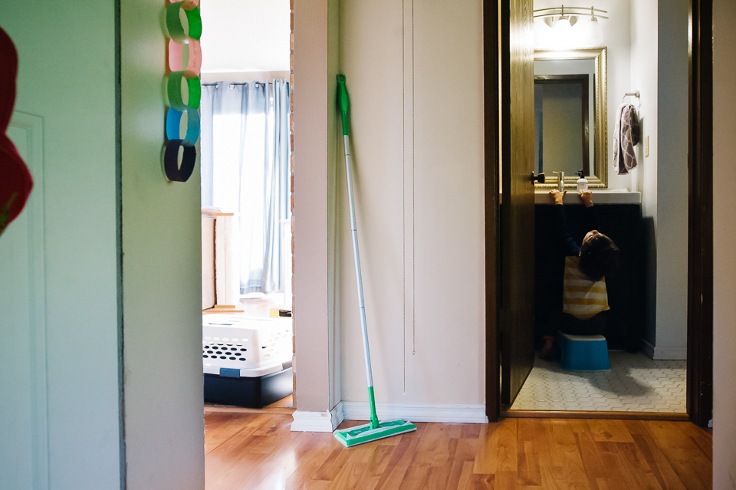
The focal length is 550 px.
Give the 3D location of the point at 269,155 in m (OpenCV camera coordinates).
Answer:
(-1.00, -0.91, 5.55)

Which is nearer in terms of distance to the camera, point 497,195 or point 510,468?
point 510,468

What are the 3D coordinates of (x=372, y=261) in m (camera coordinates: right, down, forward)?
(0.02, 0.07, 2.13)

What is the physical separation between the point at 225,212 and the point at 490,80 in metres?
3.57

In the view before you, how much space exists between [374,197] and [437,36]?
662 millimetres

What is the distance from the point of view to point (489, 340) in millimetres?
2061

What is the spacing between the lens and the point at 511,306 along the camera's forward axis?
7.13 ft

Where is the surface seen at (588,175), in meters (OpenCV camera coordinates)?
(1.40, -0.44, 3.46)

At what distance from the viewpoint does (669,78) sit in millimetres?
2936

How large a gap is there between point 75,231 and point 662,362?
3075 mm

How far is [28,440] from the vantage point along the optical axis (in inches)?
26.8

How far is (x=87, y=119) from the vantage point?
2.49 ft

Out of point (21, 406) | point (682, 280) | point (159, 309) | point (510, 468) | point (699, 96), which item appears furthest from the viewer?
point (682, 280)

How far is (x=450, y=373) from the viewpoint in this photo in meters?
2.10

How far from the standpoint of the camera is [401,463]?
1.69 metres

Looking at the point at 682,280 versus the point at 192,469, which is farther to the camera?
the point at 682,280

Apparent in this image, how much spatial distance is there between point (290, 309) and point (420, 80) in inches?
94.0

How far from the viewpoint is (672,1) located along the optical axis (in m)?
2.92

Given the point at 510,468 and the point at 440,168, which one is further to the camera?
the point at 440,168

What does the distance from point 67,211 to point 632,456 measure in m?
1.73

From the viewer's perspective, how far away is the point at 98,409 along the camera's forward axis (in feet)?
2.59

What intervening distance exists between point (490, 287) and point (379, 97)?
0.85m

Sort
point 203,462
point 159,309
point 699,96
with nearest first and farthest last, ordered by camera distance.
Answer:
point 159,309
point 203,462
point 699,96
